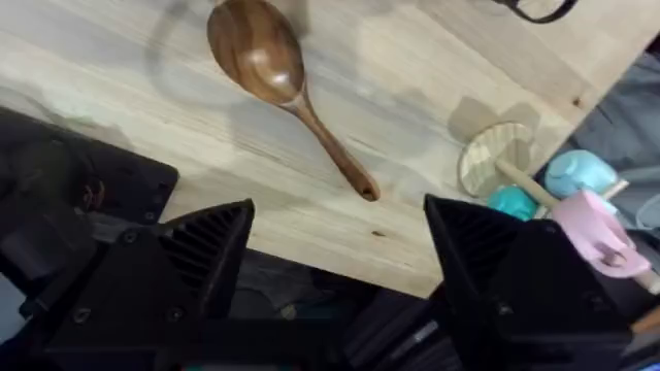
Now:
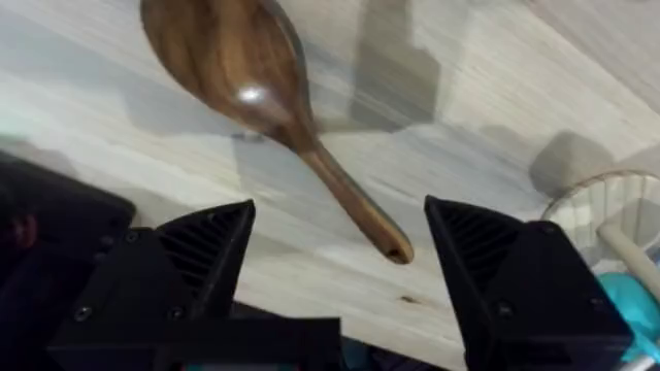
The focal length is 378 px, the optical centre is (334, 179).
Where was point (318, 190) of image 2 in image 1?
[312, 149]
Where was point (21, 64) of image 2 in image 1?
[107, 66]
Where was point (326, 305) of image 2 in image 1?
[319, 246]
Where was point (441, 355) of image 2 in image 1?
[401, 280]
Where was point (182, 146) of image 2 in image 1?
[217, 122]
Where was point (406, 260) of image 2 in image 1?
[375, 197]
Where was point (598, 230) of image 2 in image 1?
[495, 163]
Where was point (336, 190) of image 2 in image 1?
[327, 145]
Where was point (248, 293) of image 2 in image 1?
[261, 241]
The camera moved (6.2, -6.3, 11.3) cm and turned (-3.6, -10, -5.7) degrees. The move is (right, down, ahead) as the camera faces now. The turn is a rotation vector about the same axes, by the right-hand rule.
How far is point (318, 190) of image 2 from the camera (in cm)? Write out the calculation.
Same point in image 1: (312, 149)
Lens distortion: small
Without the rotation = (312, 149) rotated by (3.6, 10, 5.7) degrees = (383, 126)
Disparity in x = 383 - 318 = 65 px
Pixels from centre = 383 - 334 = 49 px
Depth = (focal length · move right - pixels from centre · move ahead) / disparity = (378 · 6.2 - 49 · 11.3) / 65 = (2343.6 - 553.7) / 65 = 1789.9 / 65 = 27.5 cm
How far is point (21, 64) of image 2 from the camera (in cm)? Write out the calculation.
Same point in image 1: (107, 66)
Lens distortion: small
Without the rotation = (107, 66) rotated by (3.6, 10, 5.7) degrees = (197, 32)
Disparity in x = 197 - 21 = 176 px
Pixels from centre = 197 - 334 = -137 px
Depth = (focal length · move right - pixels from centre · move ahead) / disparity = (378 · 6.2 - (-137) · 11.3) / 176 = (2343.6 - (-1548.1)) / 176 = 3891.7 / 176 = 22.1 cm
